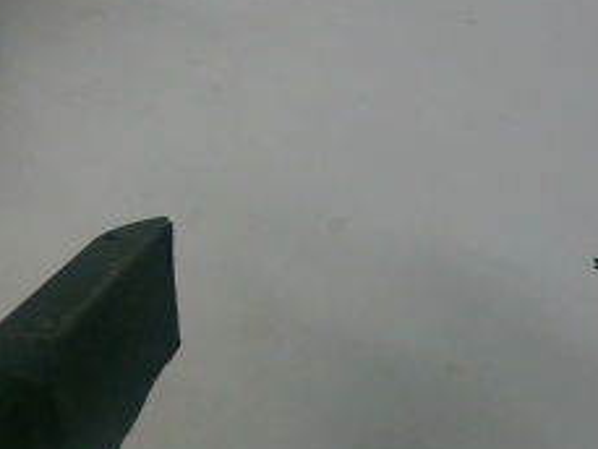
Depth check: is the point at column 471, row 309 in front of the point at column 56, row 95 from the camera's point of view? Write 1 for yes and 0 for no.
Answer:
1
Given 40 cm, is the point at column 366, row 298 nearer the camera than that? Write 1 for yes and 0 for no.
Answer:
1
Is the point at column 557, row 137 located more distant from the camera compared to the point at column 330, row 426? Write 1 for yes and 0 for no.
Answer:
1
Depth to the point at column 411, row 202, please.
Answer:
19 cm
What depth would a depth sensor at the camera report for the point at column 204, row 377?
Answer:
16 cm
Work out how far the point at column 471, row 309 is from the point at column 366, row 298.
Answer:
3 cm
